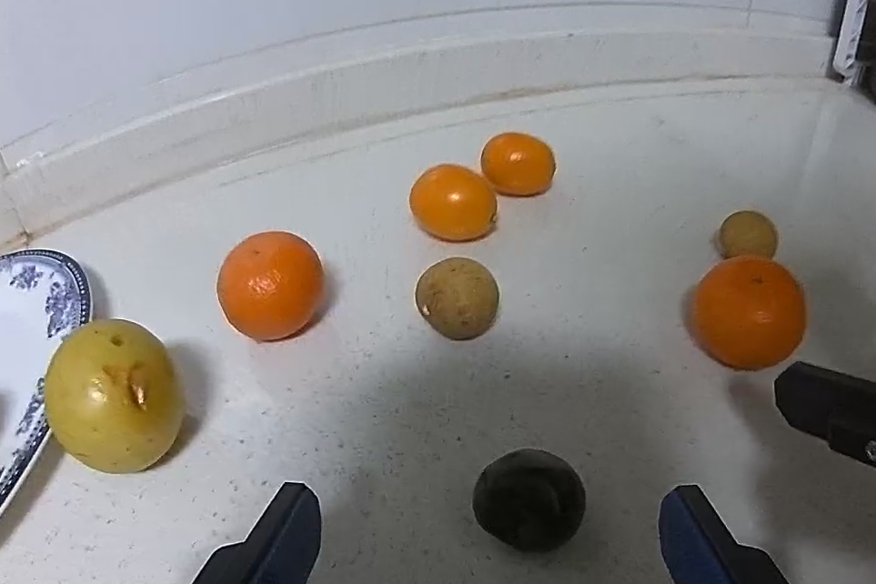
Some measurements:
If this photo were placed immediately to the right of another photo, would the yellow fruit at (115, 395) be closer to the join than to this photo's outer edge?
yes

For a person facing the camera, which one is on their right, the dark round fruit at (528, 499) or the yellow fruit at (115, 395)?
the yellow fruit

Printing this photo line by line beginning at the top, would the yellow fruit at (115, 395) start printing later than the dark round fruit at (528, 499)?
no

